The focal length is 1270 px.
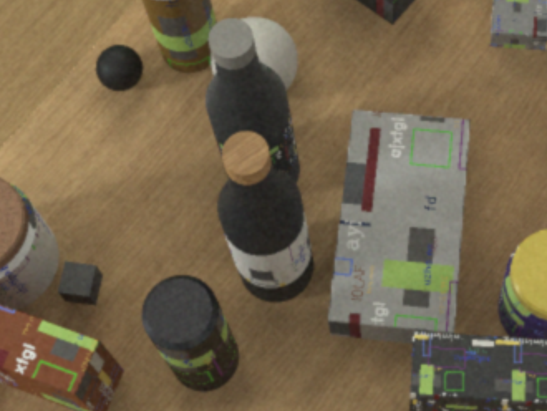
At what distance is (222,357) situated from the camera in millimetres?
936

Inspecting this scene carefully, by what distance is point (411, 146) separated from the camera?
100.4 centimetres

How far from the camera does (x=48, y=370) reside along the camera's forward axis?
915 mm

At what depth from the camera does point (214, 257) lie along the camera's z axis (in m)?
1.032

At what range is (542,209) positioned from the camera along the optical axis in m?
1.021
